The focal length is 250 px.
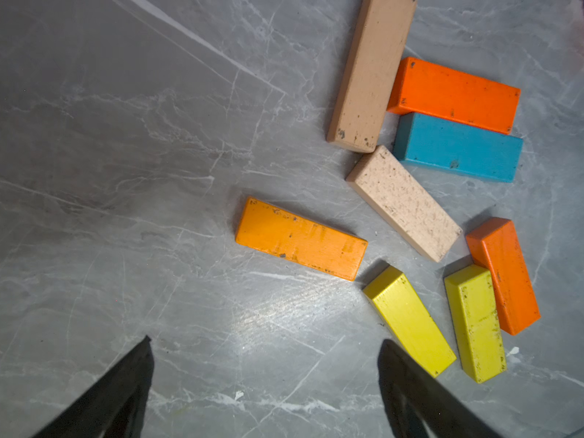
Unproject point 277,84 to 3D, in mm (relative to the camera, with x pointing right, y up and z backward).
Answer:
(-10, 80, -154)

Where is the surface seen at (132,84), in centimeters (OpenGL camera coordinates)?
(-9.4, 7.4, -13.3)

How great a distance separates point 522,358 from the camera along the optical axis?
0.804 feet

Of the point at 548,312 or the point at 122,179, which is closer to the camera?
the point at 122,179

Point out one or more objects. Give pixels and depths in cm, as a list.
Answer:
- orange-yellow block (300, 238): 15.9 cm

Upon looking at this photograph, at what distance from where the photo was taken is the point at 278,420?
0.194m

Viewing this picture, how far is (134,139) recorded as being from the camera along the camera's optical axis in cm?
13.8

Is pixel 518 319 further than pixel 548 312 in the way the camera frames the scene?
No

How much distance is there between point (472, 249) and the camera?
0.678 feet

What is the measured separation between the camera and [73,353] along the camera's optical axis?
0.484 ft

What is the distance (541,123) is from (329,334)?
8.76 inches

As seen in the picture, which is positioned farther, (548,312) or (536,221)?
(548,312)

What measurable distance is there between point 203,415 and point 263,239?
135 mm

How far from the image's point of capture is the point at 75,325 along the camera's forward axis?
14.5 centimetres

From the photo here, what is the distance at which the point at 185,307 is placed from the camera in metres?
0.161

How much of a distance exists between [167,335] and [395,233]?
0.178 metres

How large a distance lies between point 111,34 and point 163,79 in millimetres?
34

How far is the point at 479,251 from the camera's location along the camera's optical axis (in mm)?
202
